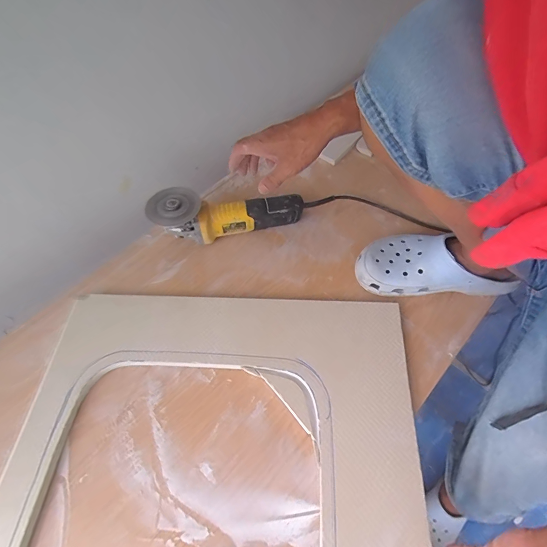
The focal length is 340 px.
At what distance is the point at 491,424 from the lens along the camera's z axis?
0.477 m

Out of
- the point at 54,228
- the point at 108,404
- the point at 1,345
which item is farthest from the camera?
the point at 54,228

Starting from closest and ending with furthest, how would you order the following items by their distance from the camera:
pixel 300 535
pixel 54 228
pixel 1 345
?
1. pixel 300 535
2. pixel 1 345
3. pixel 54 228

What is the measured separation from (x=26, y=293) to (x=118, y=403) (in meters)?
0.412

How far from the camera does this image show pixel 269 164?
58.9 centimetres

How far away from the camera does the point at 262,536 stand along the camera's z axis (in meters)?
0.438

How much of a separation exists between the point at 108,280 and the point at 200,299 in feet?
0.689

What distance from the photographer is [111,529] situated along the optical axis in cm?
45.2

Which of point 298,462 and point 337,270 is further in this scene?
point 337,270

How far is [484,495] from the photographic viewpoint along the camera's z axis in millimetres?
524

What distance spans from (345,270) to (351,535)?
1.334 feet

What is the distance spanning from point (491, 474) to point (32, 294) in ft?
3.140

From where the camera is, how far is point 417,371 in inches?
21.20

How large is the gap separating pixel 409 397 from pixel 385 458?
9.2 centimetres

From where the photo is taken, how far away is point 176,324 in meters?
0.580

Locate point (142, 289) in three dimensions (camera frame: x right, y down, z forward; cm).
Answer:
(-25.5, 3.1, 65.1)

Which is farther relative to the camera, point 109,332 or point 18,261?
point 18,261

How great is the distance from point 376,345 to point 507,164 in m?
0.336

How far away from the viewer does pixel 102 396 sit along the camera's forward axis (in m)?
0.549

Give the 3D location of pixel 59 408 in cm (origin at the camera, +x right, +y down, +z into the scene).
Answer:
(-33.9, 21.3, 53.2)

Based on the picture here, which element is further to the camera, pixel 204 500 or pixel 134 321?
pixel 134 321

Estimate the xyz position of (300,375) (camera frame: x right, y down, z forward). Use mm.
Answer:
(42, 160, 530)

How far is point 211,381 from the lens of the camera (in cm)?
55.2
